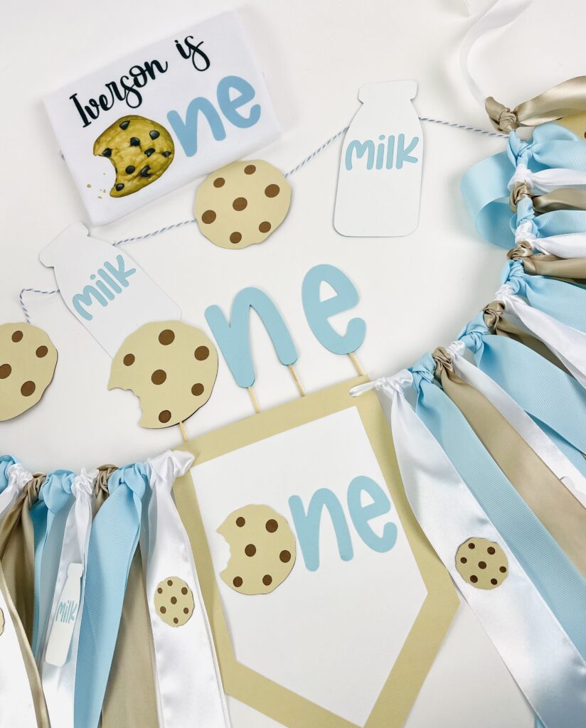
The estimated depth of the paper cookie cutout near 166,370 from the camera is 947mm.
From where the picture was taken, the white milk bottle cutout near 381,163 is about 1000mm away.
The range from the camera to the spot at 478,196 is 953mm.
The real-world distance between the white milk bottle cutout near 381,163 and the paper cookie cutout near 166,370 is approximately 281mm.
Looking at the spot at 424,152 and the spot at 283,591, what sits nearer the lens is the spot at 283,591.
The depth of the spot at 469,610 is 834mm.
